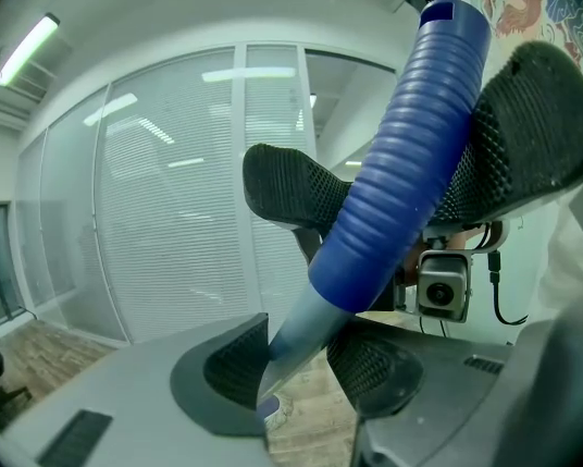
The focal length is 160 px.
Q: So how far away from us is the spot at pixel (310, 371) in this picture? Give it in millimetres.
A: Estimated at 933mm.
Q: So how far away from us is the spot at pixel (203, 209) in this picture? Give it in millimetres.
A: The depth is 978mm.
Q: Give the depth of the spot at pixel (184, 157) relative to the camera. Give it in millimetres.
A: About 924mm.
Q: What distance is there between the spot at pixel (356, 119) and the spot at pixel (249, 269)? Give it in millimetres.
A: 3207mm or so.
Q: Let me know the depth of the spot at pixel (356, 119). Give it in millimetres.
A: It's roughly 2593mm from the lens.
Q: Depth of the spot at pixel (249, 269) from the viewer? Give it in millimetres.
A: Looks like 1051mm.
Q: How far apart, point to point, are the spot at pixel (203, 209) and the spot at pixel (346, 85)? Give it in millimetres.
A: About 3608mm apart.
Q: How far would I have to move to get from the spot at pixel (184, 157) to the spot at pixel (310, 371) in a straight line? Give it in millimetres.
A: The distance is about 1684mm.
